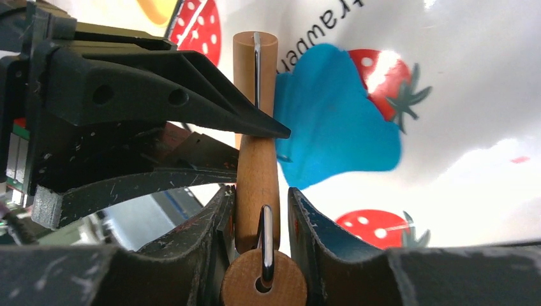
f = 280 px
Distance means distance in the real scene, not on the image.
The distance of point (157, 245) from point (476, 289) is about 0.07m.
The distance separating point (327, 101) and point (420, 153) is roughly 0.07m.
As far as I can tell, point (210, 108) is 0.13m from the camera.
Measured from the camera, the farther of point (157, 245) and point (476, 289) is point (157, 245).
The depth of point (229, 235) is 0.08m.
